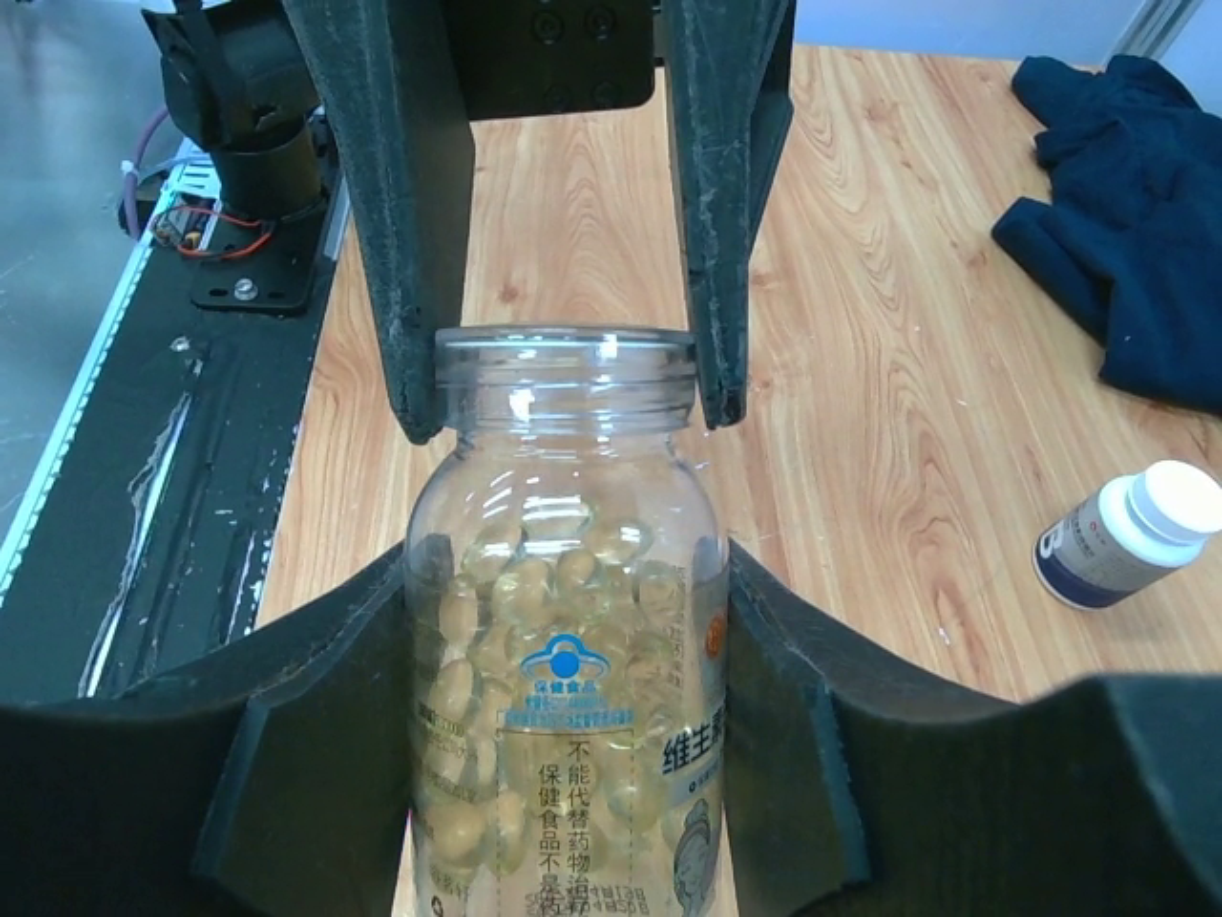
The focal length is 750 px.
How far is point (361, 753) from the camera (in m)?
0.10
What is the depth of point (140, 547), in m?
0.37
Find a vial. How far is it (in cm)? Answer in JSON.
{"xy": [1152, 520], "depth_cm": 34.7}
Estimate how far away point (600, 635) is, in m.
0.10
